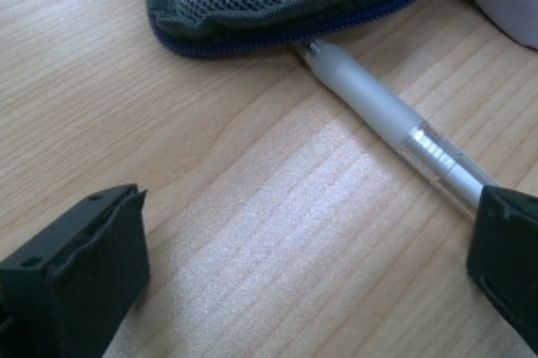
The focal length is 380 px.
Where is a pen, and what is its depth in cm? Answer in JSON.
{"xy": [390, 124], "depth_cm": 10.9}
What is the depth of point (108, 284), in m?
0.074
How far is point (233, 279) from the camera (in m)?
0.099
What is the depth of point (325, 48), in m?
0.121
